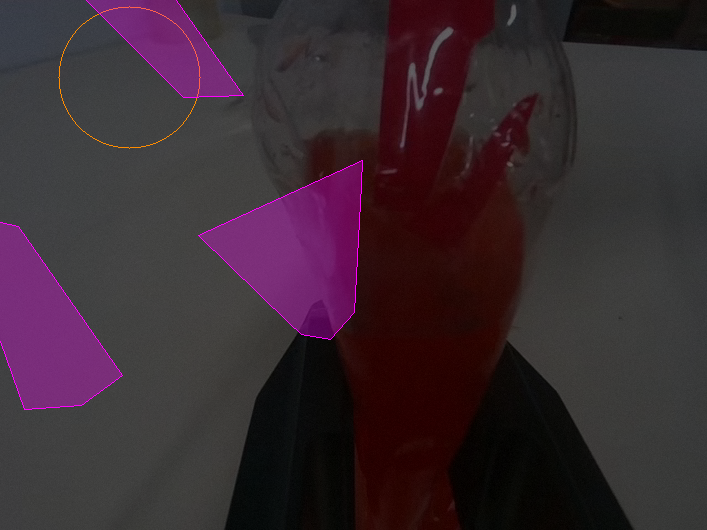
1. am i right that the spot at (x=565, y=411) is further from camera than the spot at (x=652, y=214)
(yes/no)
no
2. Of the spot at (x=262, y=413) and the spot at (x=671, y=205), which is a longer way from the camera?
the spot at (x=671, y=205)
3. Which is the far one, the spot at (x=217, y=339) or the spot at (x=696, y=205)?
the spot at (x=696, y=205)
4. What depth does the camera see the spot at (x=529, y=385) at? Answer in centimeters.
7.0 cm
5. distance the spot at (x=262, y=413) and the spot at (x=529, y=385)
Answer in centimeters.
4.3 cm
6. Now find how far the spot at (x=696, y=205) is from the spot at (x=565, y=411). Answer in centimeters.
27.2 cm
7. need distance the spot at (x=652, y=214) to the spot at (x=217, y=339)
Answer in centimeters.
25.5 cm
